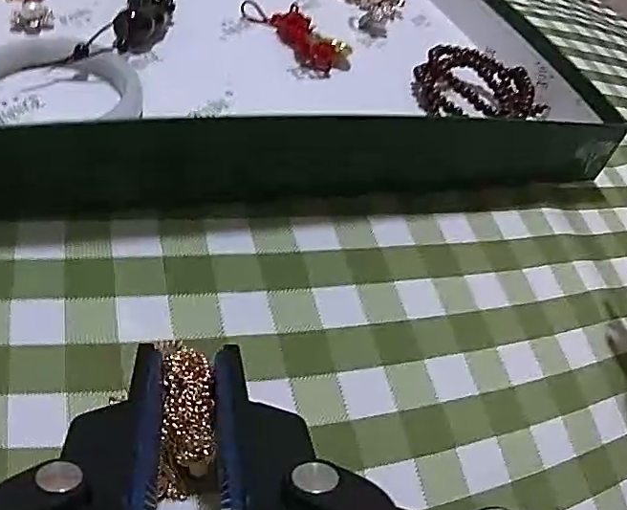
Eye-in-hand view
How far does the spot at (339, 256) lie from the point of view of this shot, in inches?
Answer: About 7.4 inches
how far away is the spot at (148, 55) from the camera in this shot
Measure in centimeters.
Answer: About 23.3 centimeters
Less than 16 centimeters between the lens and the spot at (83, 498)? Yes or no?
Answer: Yes
